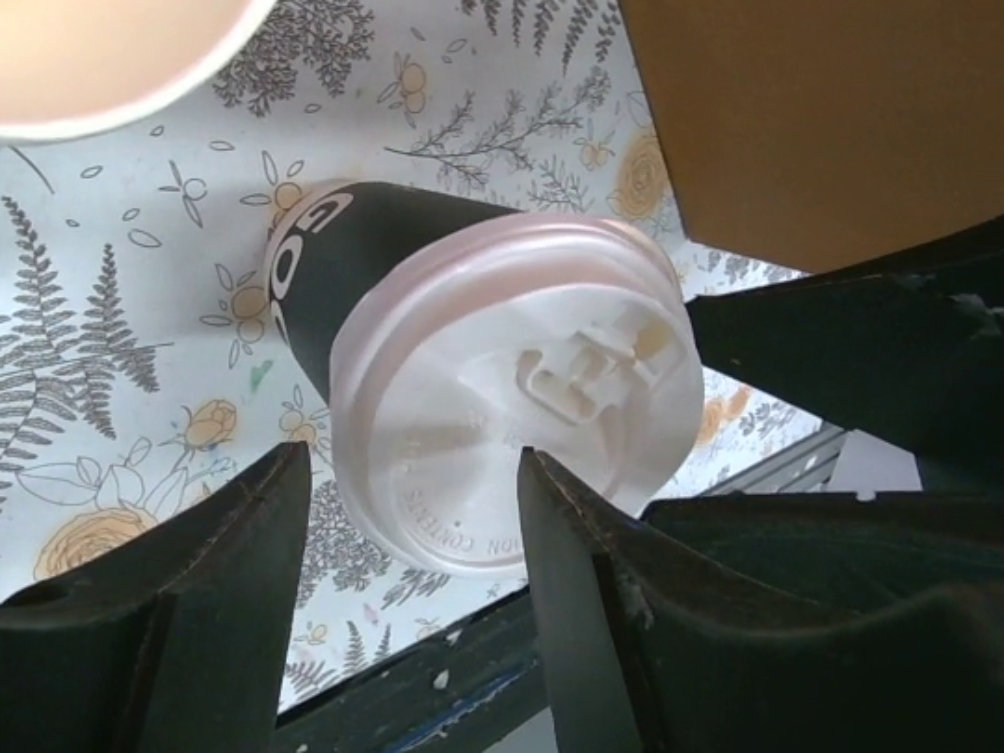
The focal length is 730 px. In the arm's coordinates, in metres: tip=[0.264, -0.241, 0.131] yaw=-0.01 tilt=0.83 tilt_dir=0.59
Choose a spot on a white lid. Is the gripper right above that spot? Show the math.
White lid: at (536, 331)
Spot straight below the gripper: (404, 457)
Offset right in the picture ≈ 0.025 m
Offset up in the picture ≈ 0.025 m
Picture right, in the arm's axes = (cos(yaw), sin(yaw)) = (cos(-0.01), sin(-0.01)) = (1.000, -0.010)
Picture up, in the arm's axes = (-sin(yaw), cos(yaw)) = (0.010, 1.000)
Move = offset right × picture right + offset up × picture up = 0.025 × (1.000, -0.010) + 0.025 × (0.010, 1.000) = (0.025, 0.025) m
Goal = tip + move = (0.264, -0.241) + (0.025, 0.025) = (0.289, -0.216) m
Distance to move = √(0.025² + 0.025²) = 0.035 m
Lined up (within 0.02 m)? 0.035 ≥ 0.02, so no
